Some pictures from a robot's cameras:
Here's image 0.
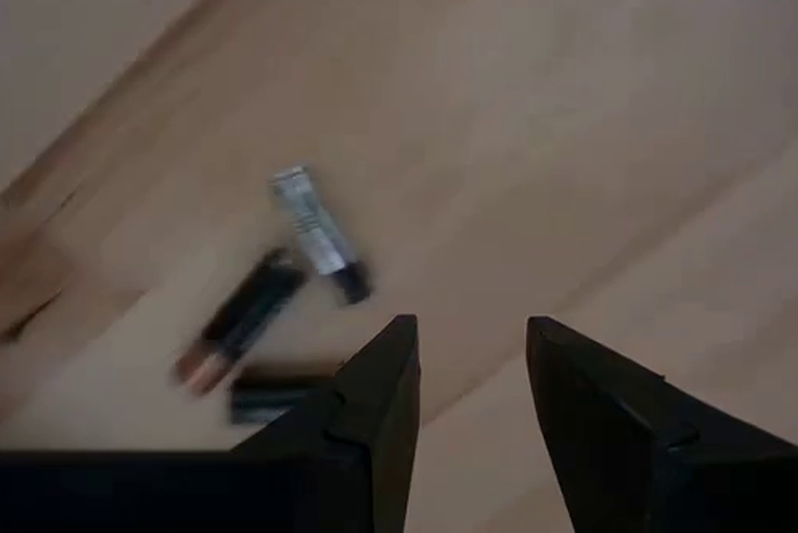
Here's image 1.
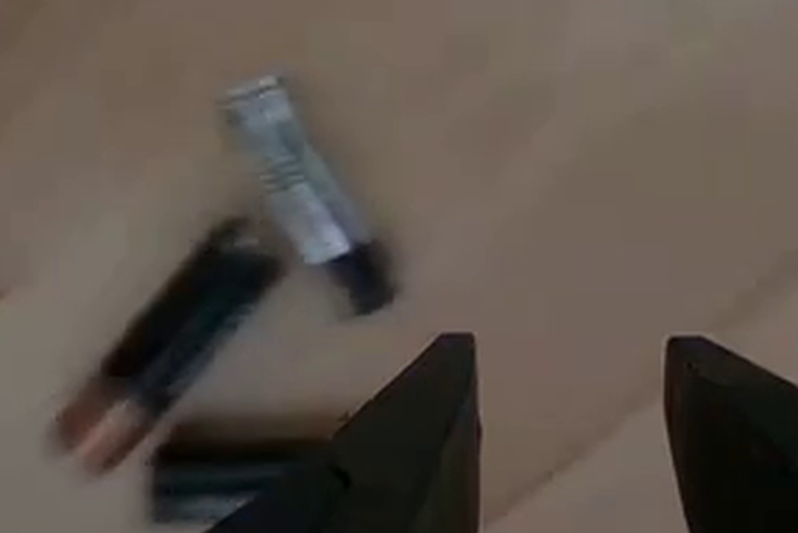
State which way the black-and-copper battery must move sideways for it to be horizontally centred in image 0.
right

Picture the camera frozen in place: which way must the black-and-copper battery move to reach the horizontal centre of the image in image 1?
right

